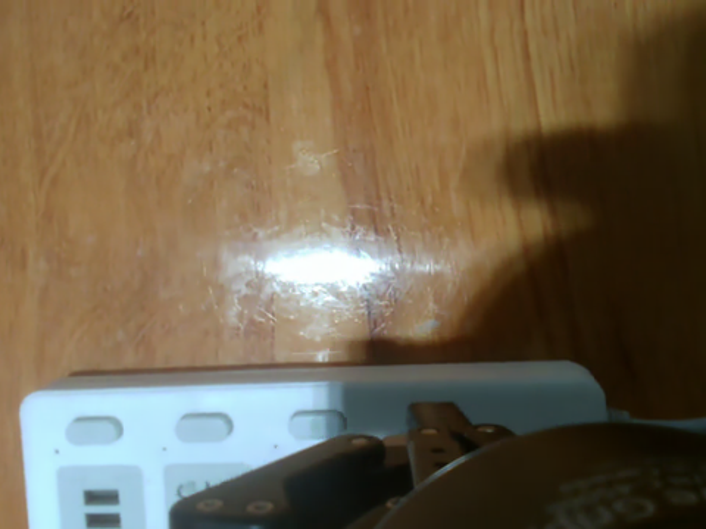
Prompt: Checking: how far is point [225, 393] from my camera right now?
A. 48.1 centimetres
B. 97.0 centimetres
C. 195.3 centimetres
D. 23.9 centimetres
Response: D

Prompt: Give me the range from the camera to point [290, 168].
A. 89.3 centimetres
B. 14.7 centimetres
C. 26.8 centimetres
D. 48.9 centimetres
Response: C

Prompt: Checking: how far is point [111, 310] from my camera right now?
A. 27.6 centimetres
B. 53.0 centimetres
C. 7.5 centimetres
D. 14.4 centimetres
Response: A

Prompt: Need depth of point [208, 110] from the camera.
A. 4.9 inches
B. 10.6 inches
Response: B

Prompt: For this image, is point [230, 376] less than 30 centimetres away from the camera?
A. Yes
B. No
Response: A

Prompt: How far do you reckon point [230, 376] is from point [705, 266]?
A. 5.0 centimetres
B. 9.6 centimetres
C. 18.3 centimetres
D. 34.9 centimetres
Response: C

